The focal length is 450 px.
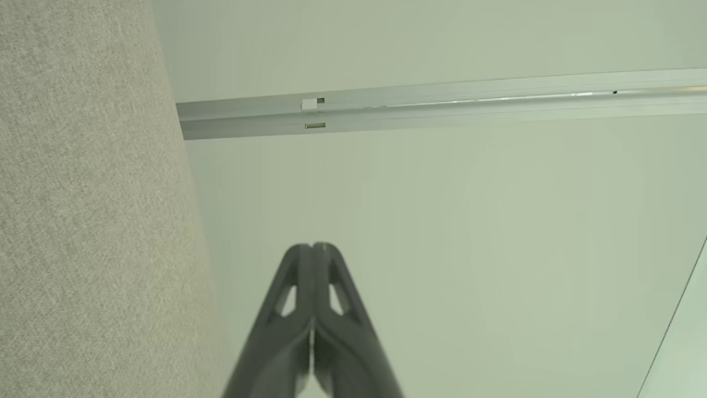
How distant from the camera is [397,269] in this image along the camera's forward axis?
919 millimetres

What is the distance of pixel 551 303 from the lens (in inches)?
38.90

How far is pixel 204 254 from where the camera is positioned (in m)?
0.478

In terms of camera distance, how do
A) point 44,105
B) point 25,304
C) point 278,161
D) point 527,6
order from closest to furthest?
point 25,304 → point 44,105 → point 527,6 → point 278,161

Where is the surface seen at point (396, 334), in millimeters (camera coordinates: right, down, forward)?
(97, 298, 1002)

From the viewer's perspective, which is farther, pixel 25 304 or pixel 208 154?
pixel 208 154

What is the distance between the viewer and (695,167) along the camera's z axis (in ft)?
2.832

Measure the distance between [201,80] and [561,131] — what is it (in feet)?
1.967

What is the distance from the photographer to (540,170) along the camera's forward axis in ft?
2.759

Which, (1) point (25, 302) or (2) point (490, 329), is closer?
(1) point (25, 302)

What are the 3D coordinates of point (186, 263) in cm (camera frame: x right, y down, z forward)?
(-14.8, 5.7, 39.0)

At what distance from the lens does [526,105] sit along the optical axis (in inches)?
30.27

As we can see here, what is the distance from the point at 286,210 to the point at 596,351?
0.781 metres

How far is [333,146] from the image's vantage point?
788 mm

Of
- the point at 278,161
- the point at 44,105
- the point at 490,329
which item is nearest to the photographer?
the point at 44,105

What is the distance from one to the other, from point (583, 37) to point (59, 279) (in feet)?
2.515

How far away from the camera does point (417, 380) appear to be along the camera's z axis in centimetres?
107.9

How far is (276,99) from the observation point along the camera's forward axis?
2.404 feet

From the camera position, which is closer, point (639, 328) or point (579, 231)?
point (579, 231)

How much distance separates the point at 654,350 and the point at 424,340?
0.543 metres

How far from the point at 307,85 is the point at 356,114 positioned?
0.309ft

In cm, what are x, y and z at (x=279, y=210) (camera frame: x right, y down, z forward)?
(-13.5, 2.0, 83.9)

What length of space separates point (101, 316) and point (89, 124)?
108mm
